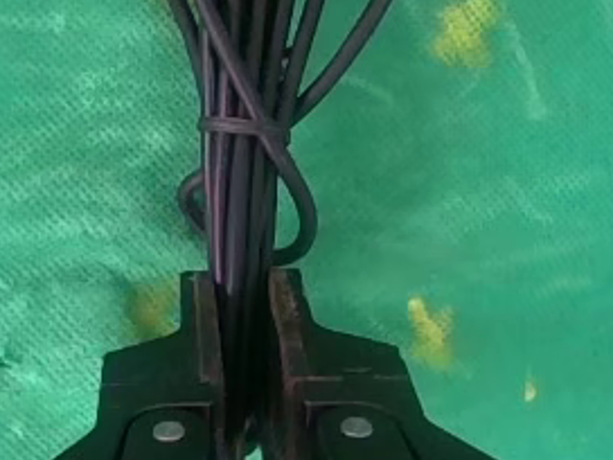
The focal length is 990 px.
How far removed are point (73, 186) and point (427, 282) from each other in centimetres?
7.1

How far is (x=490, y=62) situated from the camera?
19.3 centimetres

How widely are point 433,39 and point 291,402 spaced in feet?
0.288

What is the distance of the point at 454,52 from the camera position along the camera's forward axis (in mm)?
190

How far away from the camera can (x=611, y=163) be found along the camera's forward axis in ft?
0.671

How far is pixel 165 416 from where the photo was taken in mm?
119

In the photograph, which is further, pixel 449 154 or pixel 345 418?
pixel 449 154

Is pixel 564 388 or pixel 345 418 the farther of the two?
pixel 564 388

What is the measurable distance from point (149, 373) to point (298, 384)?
0.066 ft

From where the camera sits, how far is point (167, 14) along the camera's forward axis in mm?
171

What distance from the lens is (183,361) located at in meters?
0.132

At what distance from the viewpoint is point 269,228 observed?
15.6 centimetres

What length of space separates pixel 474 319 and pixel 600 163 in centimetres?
3.9

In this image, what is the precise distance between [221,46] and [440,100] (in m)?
0.057

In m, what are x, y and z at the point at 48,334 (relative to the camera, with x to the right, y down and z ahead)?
(-0.046, 0.019, 0.171)

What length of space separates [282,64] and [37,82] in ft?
0.142

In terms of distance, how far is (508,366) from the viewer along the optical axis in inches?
8.01

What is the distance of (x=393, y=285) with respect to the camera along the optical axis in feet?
0.632

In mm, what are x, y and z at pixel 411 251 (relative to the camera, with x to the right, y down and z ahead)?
(19, 4, 193)

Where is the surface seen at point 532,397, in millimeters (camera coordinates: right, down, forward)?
(45, 35, 206)
